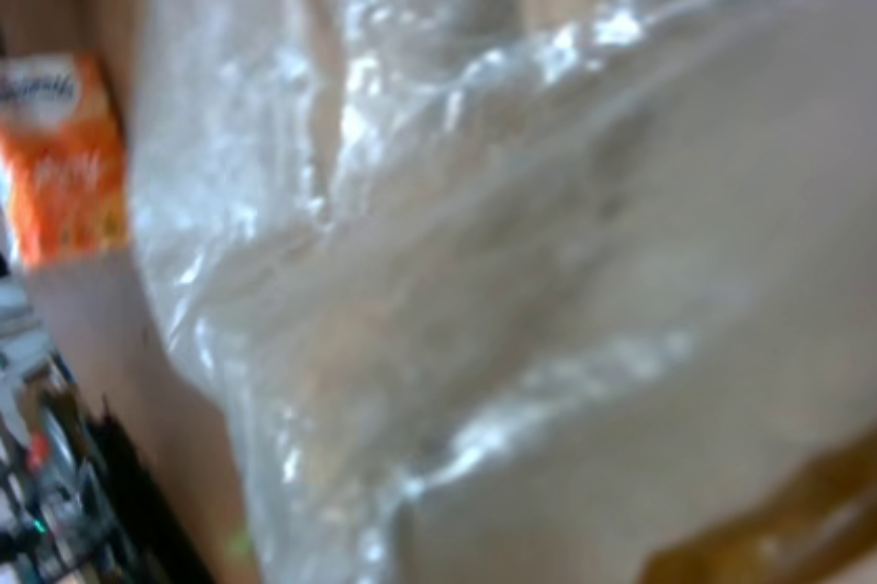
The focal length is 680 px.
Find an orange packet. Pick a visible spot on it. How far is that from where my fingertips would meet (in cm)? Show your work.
Where the fingertips would meet: pixel (417, 504), depth ≈ 9.5 cm
Orange packet: pixel (40, 135), depth ≈ 24.6 cm
Forward = object depth - fingertip depth = 24.6 - 9.5 = 15.1 cm
Right of the fingertips ≈ -13.8 cm
Down from the fingertips ≈ -7.9 cm
Straight-line distance = √(forward² + right² + down²) = √(15.1² + (-13.8)² + (-7.9)²) = 21.9 cm
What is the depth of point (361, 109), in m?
0.154
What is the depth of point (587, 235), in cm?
11.9
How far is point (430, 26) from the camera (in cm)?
13.2
